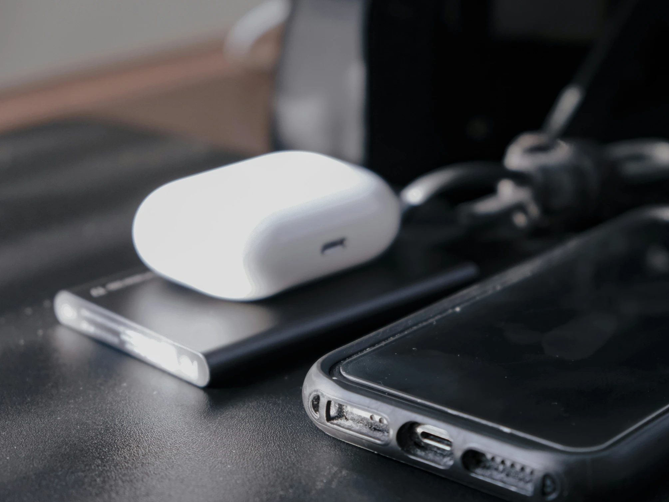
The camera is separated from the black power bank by 361mm.
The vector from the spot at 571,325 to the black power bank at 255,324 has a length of 86mm.
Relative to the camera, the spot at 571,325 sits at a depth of 347mm.
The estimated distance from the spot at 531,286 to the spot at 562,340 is 37mm.
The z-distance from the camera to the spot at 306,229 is 371mm.
